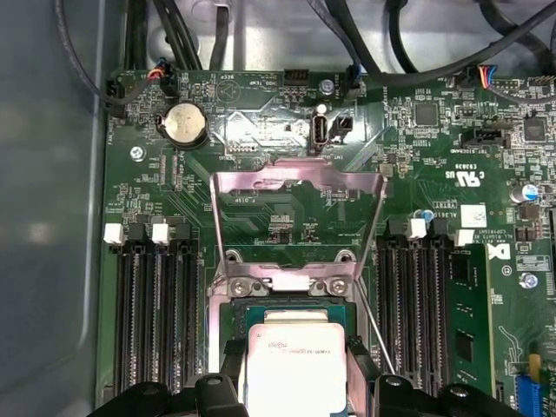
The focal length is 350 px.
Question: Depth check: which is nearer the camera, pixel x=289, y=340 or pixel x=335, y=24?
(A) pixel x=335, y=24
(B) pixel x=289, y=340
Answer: (A)

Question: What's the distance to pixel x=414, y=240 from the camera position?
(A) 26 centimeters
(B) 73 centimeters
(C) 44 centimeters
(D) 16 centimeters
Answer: (D)

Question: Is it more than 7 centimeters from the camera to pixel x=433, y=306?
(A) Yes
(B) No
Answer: (A)

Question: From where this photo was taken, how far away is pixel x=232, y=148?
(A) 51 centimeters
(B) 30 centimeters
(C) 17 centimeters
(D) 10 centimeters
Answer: (C)

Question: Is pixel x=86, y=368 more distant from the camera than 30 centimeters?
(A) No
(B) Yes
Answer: (A)

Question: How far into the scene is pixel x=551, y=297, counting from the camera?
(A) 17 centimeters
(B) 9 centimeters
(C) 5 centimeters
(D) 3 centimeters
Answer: (A)

